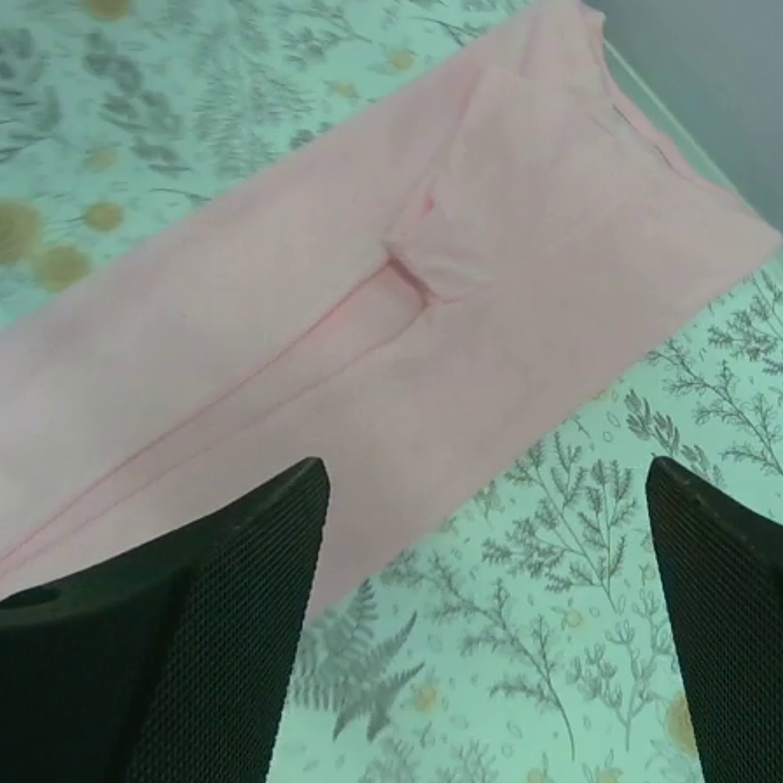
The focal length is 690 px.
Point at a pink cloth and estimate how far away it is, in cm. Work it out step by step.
Position in the image: (404, 301)
Endpoints: (219, 200), (424, 531)
Size in the image = √((424 - 219)² + (531 - 200)²) = 389 px
Real size ≈ 23.4 cm
Depth = focal length · real size / size in the image = 690 · 23.4 / 389 = 41.5 cm
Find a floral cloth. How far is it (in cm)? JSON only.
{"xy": [109, 88], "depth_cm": 41.4}
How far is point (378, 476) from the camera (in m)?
0.40
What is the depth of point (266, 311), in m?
0.41
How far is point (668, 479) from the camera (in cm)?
13.6
